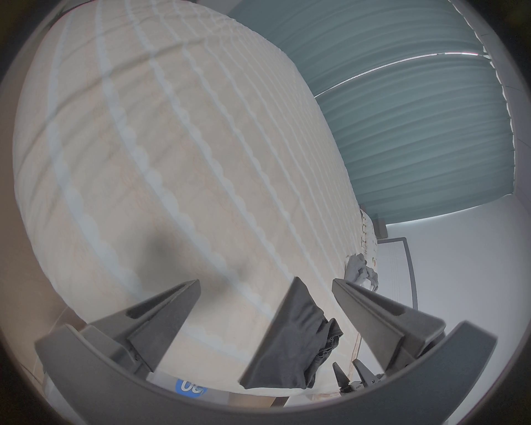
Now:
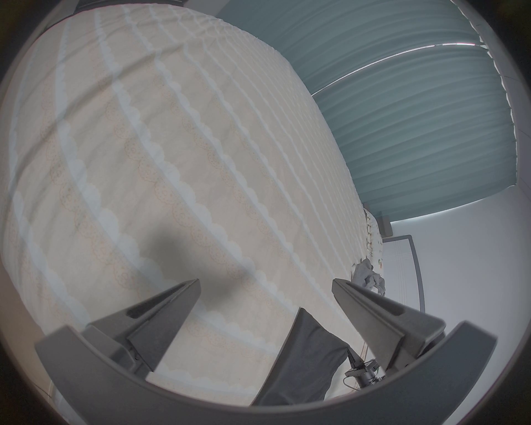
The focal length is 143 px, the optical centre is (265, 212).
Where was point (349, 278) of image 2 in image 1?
[343, 267]
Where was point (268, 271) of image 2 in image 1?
[267, 232]
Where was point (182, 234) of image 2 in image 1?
[198, 180]
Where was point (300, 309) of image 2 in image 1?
[295, 278]
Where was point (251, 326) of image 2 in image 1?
[248, 279]
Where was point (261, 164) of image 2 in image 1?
[265, 143]
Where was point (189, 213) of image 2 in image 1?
[205, 165]
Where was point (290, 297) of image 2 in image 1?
[286, 263]
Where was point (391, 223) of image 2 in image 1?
[386, 226]
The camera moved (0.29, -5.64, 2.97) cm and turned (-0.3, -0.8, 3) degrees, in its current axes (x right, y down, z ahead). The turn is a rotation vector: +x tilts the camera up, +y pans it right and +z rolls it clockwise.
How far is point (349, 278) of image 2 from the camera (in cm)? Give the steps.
Match in image 1: (343, 267)
Lens distortion: too large to triangulate
Depth ≈ 49.4 cm
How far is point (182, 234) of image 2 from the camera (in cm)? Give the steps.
Match in image 1: (198, 180)
Lens distortion: too large to triangulate
Depth ≈ 13.0 cm
